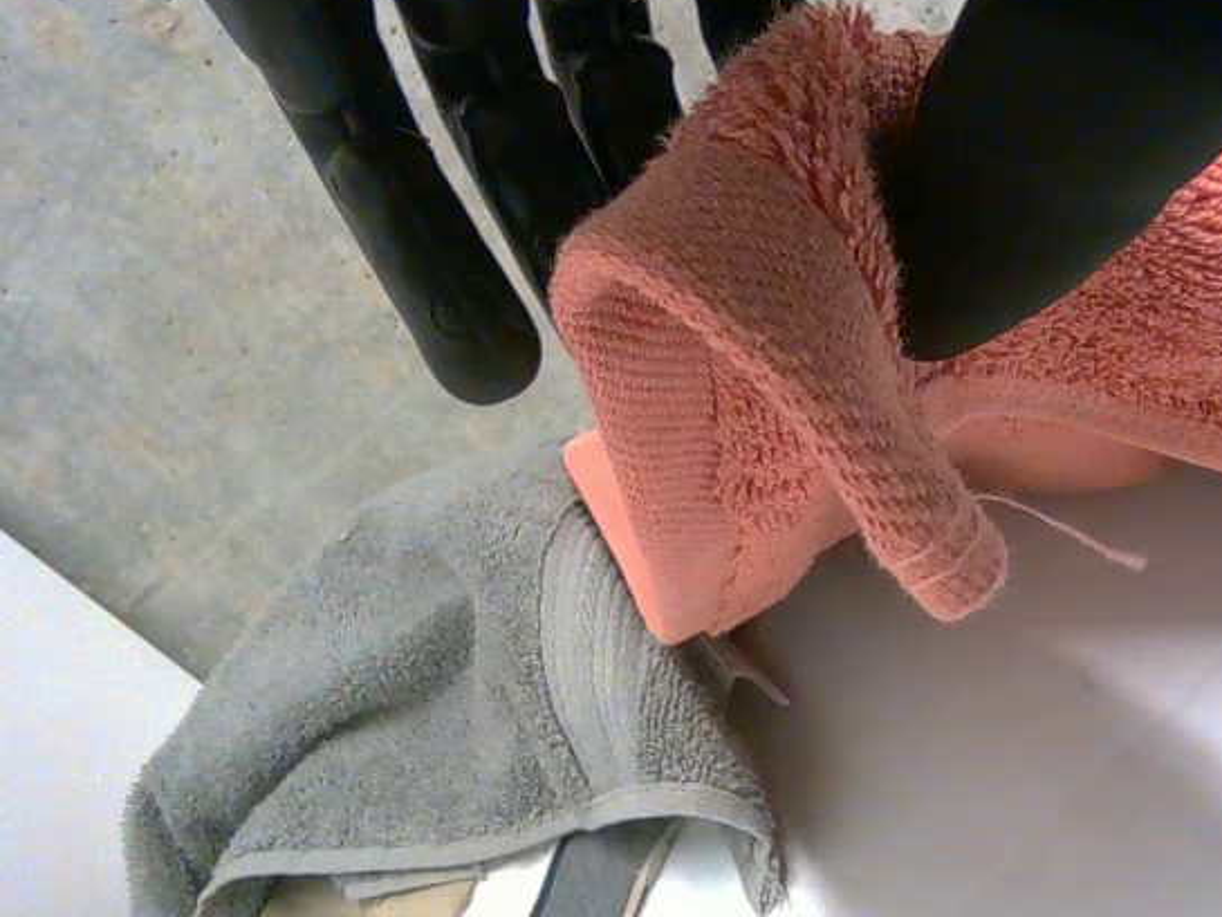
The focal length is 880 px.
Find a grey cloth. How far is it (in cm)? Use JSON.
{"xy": [456, 698], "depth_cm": 33.8}
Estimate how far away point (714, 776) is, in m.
0.241
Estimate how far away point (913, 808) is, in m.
0.230
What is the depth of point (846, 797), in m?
0.246
